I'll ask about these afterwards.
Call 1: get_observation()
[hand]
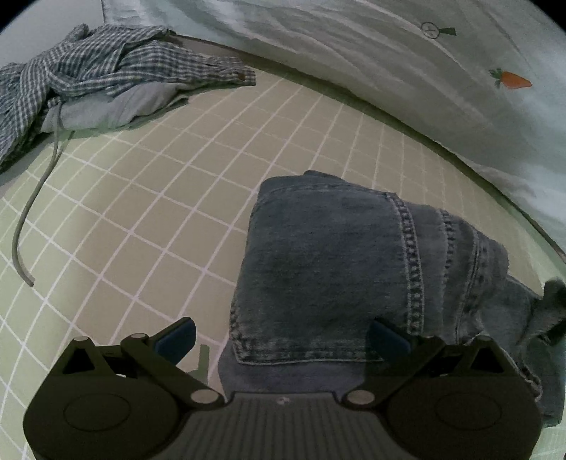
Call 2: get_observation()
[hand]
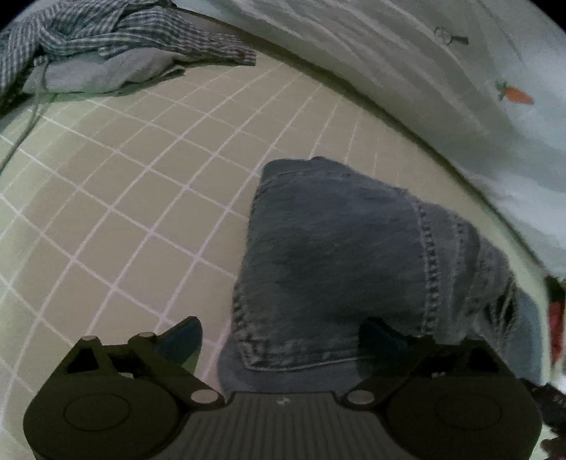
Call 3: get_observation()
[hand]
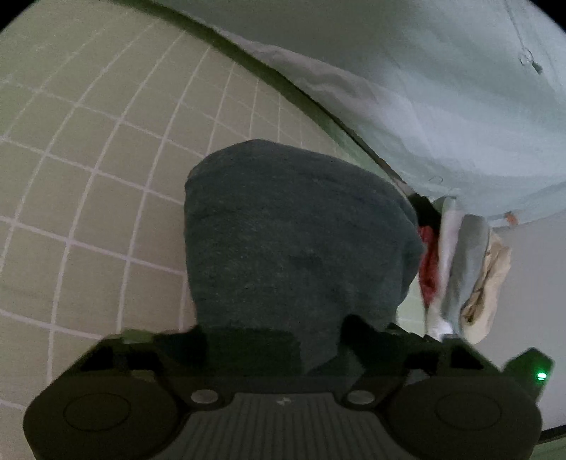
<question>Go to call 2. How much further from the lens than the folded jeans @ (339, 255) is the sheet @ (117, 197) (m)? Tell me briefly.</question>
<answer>Looks like 0.028 m.</answer>
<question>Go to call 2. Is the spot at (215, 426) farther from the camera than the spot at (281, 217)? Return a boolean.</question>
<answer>false</answer>
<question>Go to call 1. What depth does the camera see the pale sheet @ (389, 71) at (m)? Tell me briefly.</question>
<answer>Depth: 0.303 m.</answer>
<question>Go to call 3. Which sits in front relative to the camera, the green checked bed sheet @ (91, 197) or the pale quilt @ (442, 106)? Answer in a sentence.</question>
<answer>The green checked bed sheet is the nearer one.</answer>
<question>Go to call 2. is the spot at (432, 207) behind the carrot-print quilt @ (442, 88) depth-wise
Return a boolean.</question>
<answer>false</answer>
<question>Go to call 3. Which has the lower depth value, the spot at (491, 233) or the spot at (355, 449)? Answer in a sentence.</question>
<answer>It's the spot at (355, 449).</answer>
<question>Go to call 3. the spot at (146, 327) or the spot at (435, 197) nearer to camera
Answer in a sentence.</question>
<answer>The spot at (146, 327) is nearer.</answer>
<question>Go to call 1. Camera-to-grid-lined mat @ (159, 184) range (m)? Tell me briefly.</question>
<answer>0.229 m from the camera.</answer>
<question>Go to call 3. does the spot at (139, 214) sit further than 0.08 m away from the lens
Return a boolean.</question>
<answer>true</answer>
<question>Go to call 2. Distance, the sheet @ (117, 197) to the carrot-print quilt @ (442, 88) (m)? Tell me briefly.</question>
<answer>~0.424 m</answer>
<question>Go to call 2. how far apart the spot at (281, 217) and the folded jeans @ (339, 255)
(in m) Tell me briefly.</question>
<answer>Around 0.039 m.</answer>
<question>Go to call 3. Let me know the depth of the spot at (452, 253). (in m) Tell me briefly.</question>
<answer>About 0.458 m from the camera.</answer>
